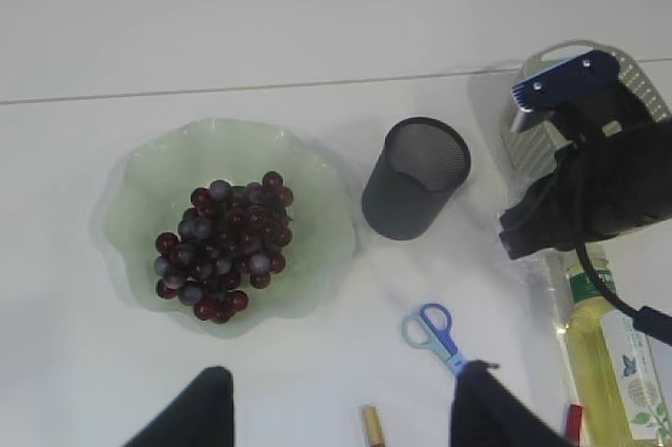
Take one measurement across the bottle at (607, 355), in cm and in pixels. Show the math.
Actual size ≈ 7.4 cm
Opposite edges: (570, 366), (647, 344)
Size in the image = √((647 − 570)² + (366 − 344)²) = 80 px
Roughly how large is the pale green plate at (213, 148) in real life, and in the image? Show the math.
Actual size ≈ 21.3 cm
Opposite edges: (122, 256), (345, 190)
Size in the image = √((345 − 122)² + (256 − 190)²) = 233 px
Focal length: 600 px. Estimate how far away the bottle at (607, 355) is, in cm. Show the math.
Depth = focal length × actual size / size in the image = 600 × 7.4 / 80 = 55.5 cm
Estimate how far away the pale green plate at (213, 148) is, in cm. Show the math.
Depth = focal length × actual size / size in the image = 600 × 21.3 / 233 = 54.8 cm
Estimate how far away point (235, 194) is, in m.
0.510
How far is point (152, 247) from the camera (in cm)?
53.7
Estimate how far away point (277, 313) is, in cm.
52.7
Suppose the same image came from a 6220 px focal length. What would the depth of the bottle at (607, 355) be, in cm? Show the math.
Depth = focal length × actual size / size in the image = 6220 × 7.4 / 80 = 575.4 cm
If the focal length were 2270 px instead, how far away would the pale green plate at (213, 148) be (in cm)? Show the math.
Depth = focal length × actual size / size in the image = 2270 × 21.3 / 233 = 207.5 cm
